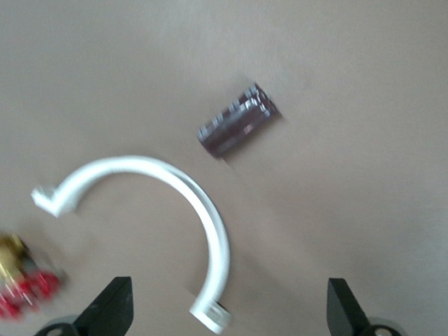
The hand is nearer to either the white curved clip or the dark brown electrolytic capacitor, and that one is the dark brown electrolytic capacitor.
